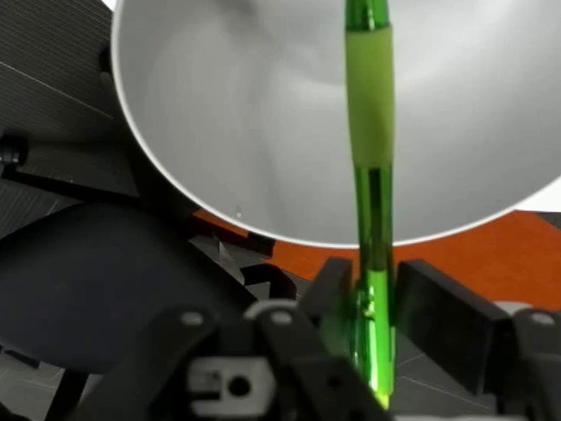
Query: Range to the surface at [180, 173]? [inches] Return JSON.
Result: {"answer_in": 8.9}
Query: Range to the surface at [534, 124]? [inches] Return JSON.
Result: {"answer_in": 9.4}
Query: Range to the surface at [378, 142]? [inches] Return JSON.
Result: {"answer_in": 5.8}
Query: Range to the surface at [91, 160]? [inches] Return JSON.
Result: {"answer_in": 57.6}
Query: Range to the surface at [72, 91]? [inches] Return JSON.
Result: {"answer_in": 50.8}
